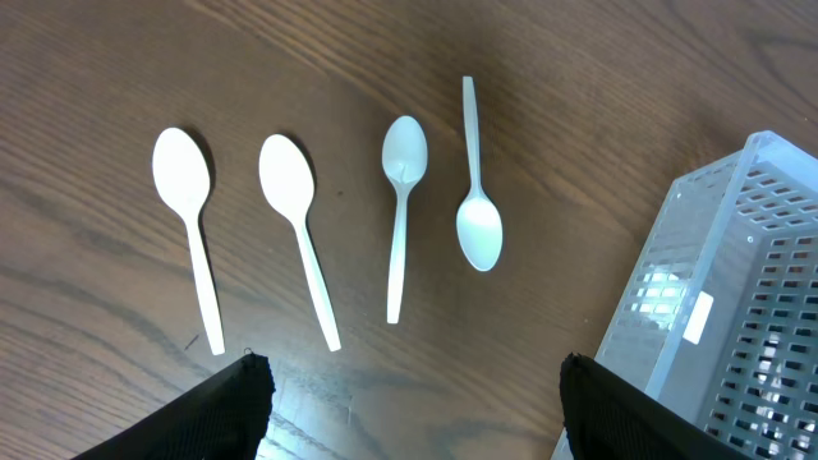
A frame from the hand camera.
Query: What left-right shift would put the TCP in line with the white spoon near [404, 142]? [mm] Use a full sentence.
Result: The horizontal offset in the image from the tool tip to the white spoon near [404, 142] is 6 millimeters left.
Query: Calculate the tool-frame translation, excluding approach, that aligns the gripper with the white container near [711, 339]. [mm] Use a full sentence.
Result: The in-plane displacement from the gripper axis to the white container near [711, 339] amounts to 261 millimeters right and 171 millimeters down.
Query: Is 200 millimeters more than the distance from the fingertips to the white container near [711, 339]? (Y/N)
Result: N
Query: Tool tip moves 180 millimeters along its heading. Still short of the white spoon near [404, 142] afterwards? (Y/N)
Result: Y
